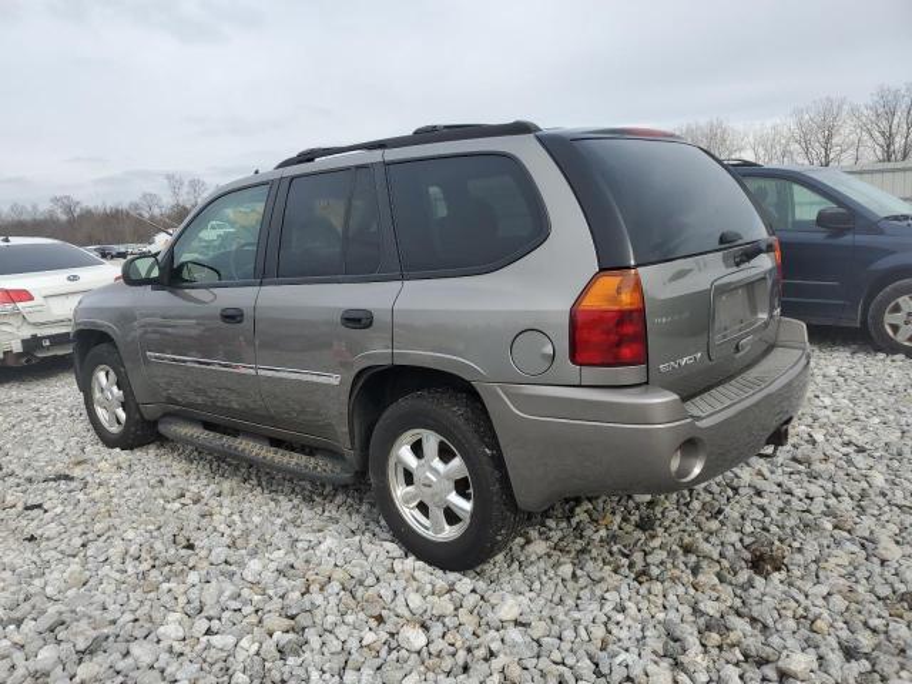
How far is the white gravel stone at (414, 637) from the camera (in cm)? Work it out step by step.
Edges: (413, 623), (413, 652)
Real span: about 10.9 cm
Span in the image = 652 - 623 = 29 px
Focal length: about 690 px
Distance = focal length * real span / span in the image = 690 * 10.9 / 29 = 259.3 cm
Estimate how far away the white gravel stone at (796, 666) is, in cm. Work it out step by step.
Edges: (776, 665), (815, 665)
Real span: about 13.2 cm
Span in the image = 815 - 776 = 39 px
Distance = focal length * real span / span in the image = 690 * 13.2 / 39 = 233.5 cm
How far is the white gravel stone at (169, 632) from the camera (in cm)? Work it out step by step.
Edges: (157, 634), (184, 631)
Real span: about 10.9 cm
Span in the image = sqrt((184 - 157)^2 + (634 - 631)^2) = 27 px
Distance = focal length * real span / span in the image = 690 * 10.9 / 27 = 278.6 cm
